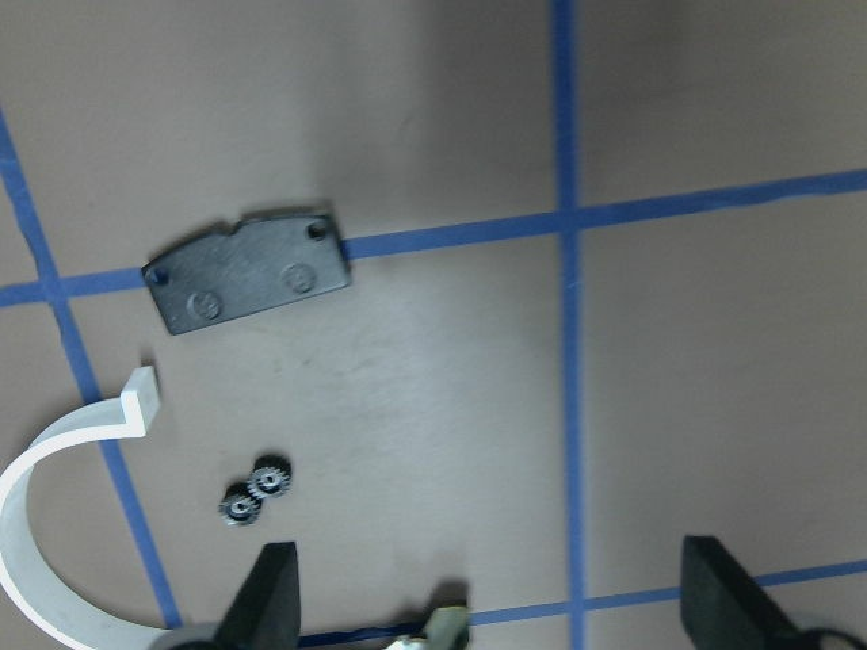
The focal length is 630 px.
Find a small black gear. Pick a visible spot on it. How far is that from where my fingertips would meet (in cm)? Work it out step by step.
Where the fingertips would meet: at (485, 552), depth ≈ 16.0 cm
Small black gear: at (268, 481), depth ≈ 33.2 cm
Forward = object depth - fingertip depth = 33.2 - 16.0 = 17.2 cm
Right of the fingertips ≈ -10.1 cm
Down from the fingertips ≈ 2.4 cm
Total distance = √(forward² + right² + down²) = √(17.2² + (-10.1)² + 2.4²) = 20.1 cm
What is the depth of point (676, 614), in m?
0.391
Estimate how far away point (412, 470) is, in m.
0.342
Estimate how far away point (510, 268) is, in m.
0.301
